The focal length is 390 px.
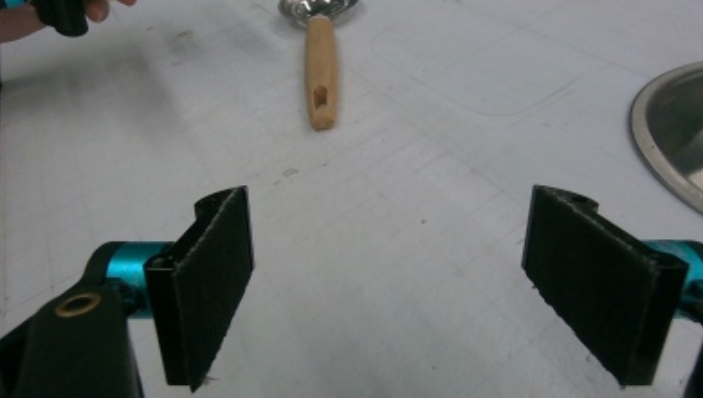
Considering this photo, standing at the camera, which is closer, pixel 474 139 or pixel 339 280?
pixel 339 280

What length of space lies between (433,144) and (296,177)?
0.266ft

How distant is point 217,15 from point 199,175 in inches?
9.34

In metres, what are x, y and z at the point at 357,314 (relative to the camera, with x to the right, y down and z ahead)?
(0.003, 0.049, 0.166)

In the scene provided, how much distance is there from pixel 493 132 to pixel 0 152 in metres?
0.352

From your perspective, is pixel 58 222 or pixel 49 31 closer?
pixel 58 222

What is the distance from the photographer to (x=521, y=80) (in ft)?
0.830

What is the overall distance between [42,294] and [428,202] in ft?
0.662

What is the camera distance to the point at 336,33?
1.086 feet

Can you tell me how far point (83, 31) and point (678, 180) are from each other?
422 mm

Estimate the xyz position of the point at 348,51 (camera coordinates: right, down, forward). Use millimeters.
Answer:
(-2, -117, 309)

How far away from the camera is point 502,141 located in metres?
0.220

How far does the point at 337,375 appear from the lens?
0.496 ft

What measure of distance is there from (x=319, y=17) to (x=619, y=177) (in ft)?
0.780

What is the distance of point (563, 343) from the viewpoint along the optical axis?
0.481ft

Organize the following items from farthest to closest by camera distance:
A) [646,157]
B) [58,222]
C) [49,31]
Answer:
1. [49,31]
2. [58,222]
3. [646,157]

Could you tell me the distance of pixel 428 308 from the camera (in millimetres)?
163

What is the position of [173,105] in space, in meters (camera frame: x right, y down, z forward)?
(-0.135, -0.071, 0.296)

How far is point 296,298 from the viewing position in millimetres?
175

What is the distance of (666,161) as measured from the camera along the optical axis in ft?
0.624

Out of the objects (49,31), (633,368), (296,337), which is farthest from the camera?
(49,31)

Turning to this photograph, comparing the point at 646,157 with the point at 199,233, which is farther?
the point at 646,157

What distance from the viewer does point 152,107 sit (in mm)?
298
